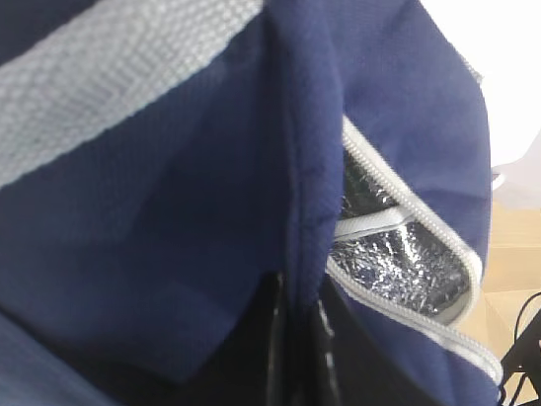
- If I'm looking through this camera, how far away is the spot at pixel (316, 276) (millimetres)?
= 107
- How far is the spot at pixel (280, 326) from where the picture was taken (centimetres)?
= 9
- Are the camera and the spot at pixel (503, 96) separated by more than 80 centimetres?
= Nope.
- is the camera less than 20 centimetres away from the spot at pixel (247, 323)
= Yep.
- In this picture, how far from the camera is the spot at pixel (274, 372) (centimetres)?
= 8
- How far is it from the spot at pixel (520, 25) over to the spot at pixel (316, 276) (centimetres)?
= 46
